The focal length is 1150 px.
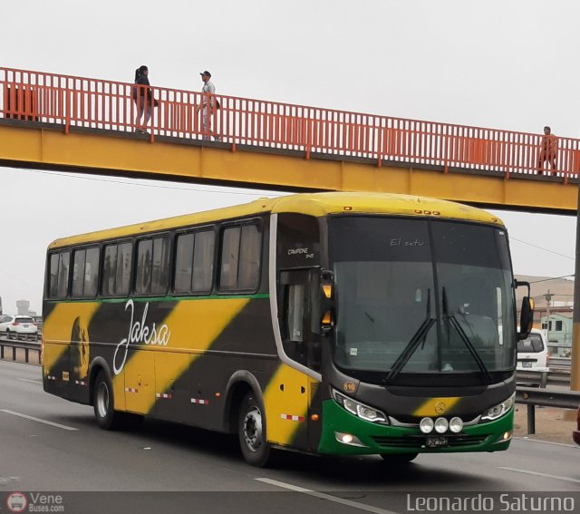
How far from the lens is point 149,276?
16203 mm

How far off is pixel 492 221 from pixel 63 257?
9736mm

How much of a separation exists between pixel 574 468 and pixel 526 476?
130 cm

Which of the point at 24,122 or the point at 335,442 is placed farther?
the point at 24,122

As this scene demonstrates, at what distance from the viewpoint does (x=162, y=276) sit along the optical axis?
1573 centimetres

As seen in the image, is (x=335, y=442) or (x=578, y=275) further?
(x=578, y=275)

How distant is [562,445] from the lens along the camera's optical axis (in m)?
16.8

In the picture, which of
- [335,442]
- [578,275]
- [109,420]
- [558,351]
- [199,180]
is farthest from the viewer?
[558,351]

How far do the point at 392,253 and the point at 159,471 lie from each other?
3464 millimetres

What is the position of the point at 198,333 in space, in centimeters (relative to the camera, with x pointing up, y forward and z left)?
(-96, 1438, 114)

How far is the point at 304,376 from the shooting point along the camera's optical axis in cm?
1171

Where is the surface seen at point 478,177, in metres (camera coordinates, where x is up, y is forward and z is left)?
(2.01, 28.81, -4.73)

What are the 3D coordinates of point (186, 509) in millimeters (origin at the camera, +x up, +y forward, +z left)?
(-2152, 9750, 883)

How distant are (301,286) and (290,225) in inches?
29.1

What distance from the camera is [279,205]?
41.2 ft

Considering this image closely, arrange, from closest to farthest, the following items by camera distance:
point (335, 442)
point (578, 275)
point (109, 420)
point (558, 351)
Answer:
point (335, 442), point (109, 420), point (578, 275), point (558, 351)

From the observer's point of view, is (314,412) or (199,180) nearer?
(314,412)

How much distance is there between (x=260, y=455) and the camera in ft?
41.4

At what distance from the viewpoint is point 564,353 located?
207 ft

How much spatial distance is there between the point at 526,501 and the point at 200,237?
19.0ft

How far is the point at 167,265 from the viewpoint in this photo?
615 inches

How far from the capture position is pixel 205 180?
25.8m

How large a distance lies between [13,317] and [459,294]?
70168 millimetres
